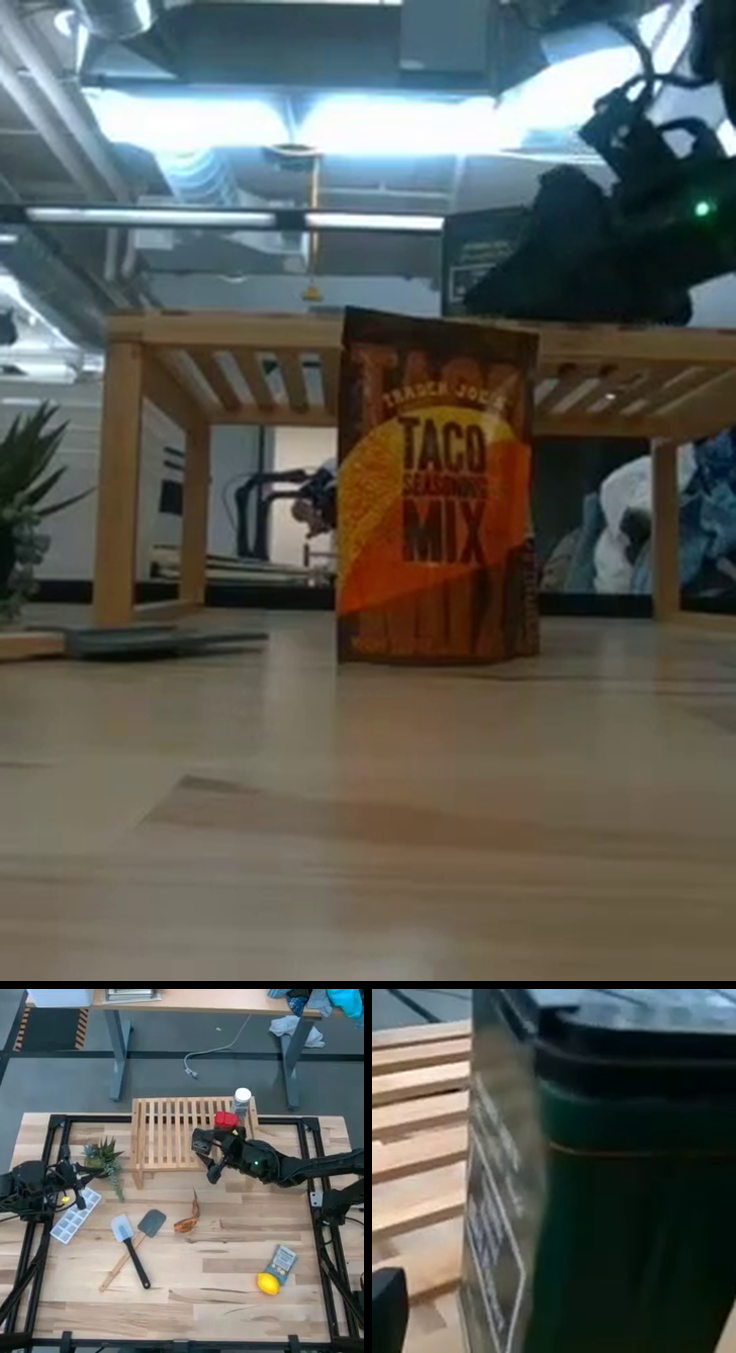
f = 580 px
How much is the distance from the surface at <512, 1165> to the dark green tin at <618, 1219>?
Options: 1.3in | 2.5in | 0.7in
0.7in
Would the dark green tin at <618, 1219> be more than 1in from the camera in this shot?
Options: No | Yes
Yes
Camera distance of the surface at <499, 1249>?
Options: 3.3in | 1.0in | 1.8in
3.3in
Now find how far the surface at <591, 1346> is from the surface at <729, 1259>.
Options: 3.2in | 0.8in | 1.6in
0.8in
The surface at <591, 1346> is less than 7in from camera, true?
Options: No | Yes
Yes
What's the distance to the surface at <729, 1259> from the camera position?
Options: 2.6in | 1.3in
2.6in
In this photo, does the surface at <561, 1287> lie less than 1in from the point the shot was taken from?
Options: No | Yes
No
